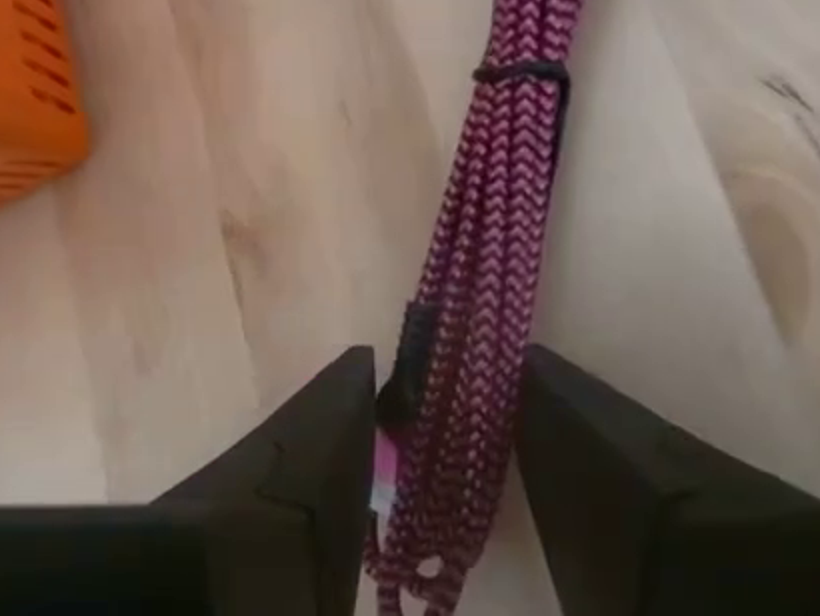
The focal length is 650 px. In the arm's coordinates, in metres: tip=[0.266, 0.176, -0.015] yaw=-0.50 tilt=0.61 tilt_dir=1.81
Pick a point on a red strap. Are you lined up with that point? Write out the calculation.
Red strap: at (479, 285)
Going straight down, the gripper lands at: (453, 370)
Error right in the image ≈ 0.008 m
Error up in the image ≈ 0.014 m
Image right, in the arm's axes = (cos(yaw), sin(yaw)) = (cos(-0.50), sin(-0.50)) = (0.878, -0.479)
Image up, in the arm's axes = (-sin(yaw), cos(yaw)) = (0.479, 0.878)
Move = error right * image right + error up * image up = 0.008 * (0.878, -0.479) + 0.014 * (0.479, 0.878) = (0.014, 0.008) m
New position = tip + move = (0.266, 0.176) + (0.014, 0.008) = (0.280, 0.184) m
Distance to move = sqrt(0.014^2 + 0.008^2) = 0.016 m
Lined up (within 0.02 m)? 0.016 < 0.02, so yes
